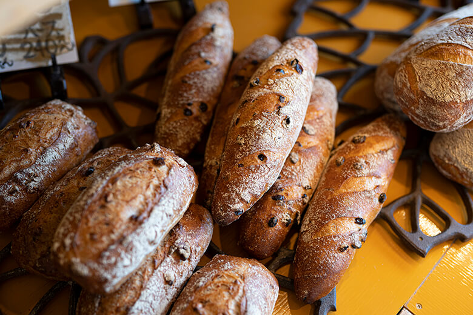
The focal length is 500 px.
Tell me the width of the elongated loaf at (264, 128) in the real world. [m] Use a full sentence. For the elongated loaf at (264, 128), the width is 0.060 m.
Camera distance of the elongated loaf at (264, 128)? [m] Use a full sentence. Seen from the camera, the elongated loaf at (264, 128) lies at a depth of 0.447 m.
